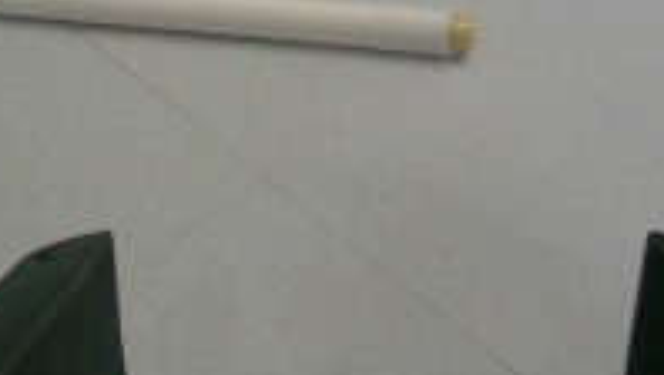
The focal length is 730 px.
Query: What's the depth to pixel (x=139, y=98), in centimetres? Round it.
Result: 20 centimetres from the camera.
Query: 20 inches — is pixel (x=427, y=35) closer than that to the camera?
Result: yes
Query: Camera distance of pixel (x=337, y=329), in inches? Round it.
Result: It's about 6 inches away.
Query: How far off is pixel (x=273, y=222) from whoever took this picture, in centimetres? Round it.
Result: I'd say 17 centimetres.
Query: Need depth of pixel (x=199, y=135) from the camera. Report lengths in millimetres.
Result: Depth: 192 millimetres.
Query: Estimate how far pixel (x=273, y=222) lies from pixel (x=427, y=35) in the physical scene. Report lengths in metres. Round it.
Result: Around 0.08 metres, point to point.
